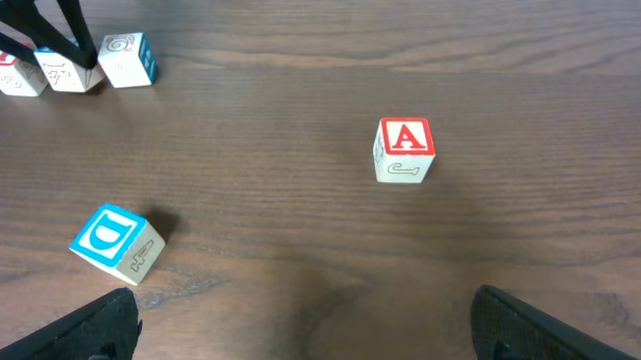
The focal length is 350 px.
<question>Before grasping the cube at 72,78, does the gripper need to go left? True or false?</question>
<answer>True.</answer>
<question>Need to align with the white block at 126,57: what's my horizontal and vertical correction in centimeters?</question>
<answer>Left: 12.9 cm; up: 5.5 cm.</answer>
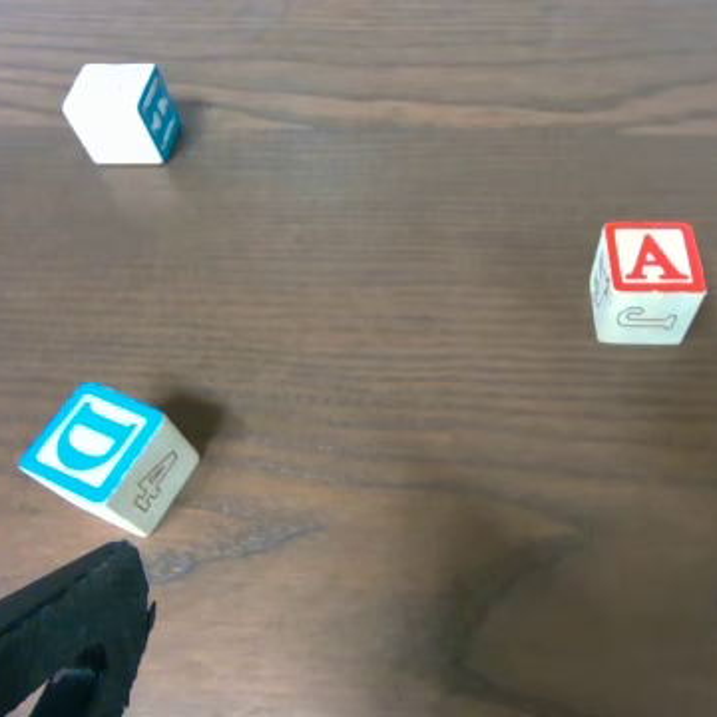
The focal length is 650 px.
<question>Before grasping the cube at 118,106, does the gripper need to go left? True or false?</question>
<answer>True.</answer>
